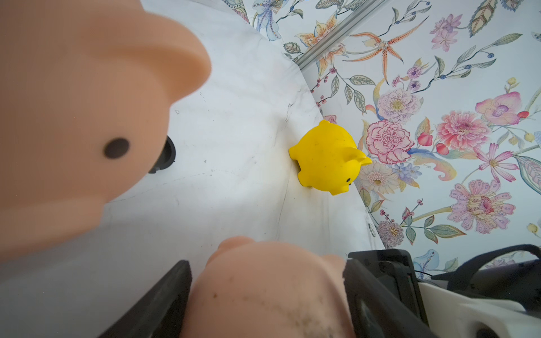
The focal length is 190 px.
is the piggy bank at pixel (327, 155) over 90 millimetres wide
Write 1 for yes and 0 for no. 1
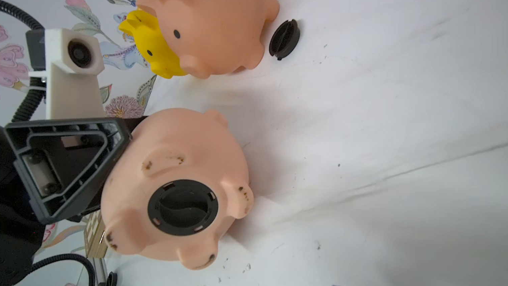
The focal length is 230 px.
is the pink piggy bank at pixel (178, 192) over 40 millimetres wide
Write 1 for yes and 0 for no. 1
